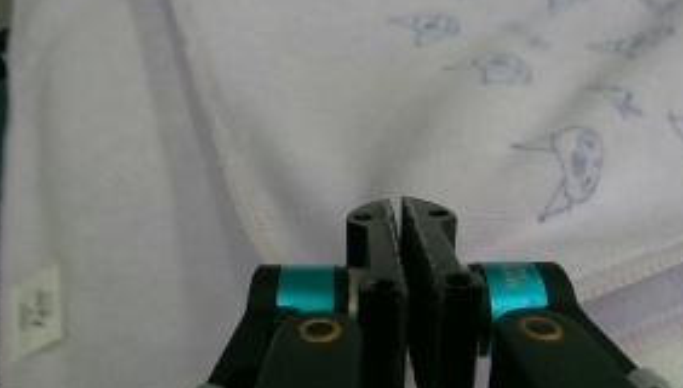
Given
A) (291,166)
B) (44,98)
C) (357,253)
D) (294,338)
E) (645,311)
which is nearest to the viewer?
(294,338)

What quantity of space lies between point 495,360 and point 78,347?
140 millimetres

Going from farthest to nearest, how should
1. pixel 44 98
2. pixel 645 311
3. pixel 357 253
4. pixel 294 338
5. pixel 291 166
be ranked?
pixel 44 98, pixel 291 166, pixel 645 311, pixel 357 253, pixel 294 338

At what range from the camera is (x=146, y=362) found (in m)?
0.156

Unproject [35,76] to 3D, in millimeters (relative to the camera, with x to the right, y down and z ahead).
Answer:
(-138, -53, 238)

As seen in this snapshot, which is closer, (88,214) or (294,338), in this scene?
(294,338)

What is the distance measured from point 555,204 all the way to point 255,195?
9.9 cm

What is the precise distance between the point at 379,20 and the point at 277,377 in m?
0.197

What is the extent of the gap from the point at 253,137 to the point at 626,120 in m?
0.134

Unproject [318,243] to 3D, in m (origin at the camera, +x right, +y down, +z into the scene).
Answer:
(-0.007, 0.016, 0.167)

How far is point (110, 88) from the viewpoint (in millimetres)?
230

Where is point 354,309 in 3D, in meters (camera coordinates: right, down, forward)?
(0.002, 0.019, 0.084)

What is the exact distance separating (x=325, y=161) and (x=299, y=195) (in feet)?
0.056

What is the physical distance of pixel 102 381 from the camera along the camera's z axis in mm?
154

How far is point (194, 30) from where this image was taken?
0.230 m

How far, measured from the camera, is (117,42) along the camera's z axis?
0.811 feet

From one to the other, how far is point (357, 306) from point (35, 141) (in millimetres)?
188

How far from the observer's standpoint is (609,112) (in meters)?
0.190

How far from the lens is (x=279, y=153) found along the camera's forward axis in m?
0.186

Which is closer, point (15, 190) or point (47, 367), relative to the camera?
point (47, 367)

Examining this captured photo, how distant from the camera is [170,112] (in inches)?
8.60

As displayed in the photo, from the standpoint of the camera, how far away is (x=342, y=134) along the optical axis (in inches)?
7.63

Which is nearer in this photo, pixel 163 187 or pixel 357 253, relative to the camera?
pixel 357 253
